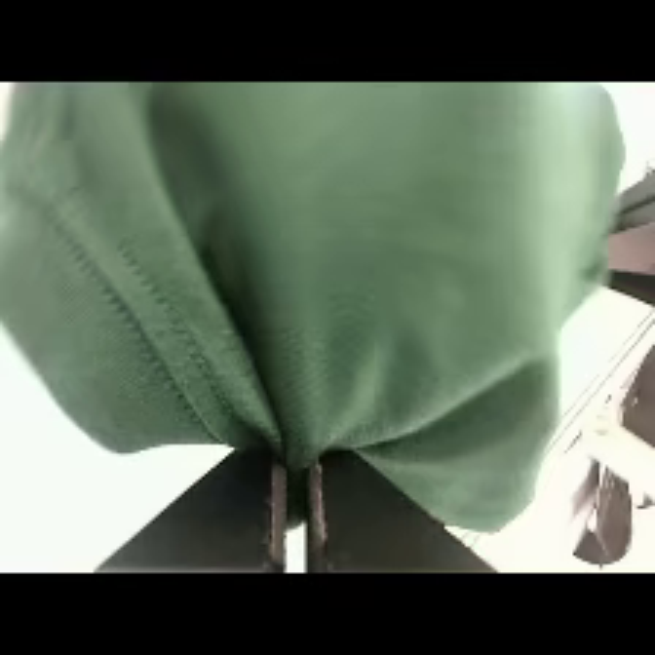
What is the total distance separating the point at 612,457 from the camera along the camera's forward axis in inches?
23.05

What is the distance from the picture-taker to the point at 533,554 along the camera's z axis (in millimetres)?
578

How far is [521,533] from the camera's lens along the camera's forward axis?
21.39 inches

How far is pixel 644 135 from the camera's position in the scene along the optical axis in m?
0.48

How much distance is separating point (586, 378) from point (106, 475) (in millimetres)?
423

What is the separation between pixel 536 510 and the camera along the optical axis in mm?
553

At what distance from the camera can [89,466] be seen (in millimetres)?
235

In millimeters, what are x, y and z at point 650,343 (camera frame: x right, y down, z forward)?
(301, 4, 612)

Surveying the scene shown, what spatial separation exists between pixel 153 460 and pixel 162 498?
0.02 m

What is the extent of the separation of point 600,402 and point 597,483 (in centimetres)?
10.3

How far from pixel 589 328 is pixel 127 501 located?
39.1cm

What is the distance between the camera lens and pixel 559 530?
0.61m

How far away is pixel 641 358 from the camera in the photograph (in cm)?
60.1

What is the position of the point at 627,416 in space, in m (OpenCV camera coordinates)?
(0.272, 0.066, 0.592)

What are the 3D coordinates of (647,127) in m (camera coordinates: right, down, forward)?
(0.232, -0.144, 0.476)

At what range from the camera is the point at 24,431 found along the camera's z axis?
213 mm
